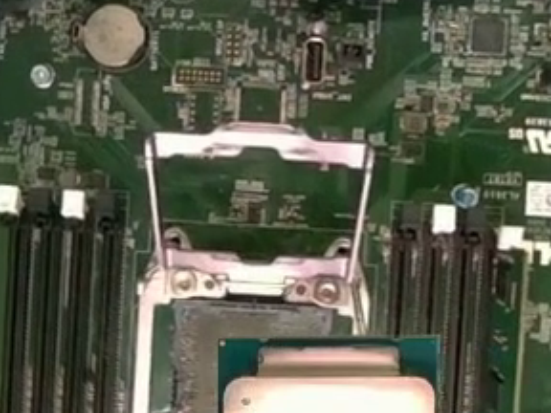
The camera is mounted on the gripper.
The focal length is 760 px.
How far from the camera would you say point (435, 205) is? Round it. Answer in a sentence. I'd say 10 inches.
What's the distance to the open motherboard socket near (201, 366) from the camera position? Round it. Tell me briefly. Close to 10 inches.
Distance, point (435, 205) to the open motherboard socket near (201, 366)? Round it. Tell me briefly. Straight line: 4 inches.
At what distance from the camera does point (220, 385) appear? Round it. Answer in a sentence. Its depth is about 6 inches.
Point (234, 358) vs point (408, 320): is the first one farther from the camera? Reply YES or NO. NO
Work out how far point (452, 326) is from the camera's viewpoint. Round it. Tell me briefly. Depth: 10 inches.
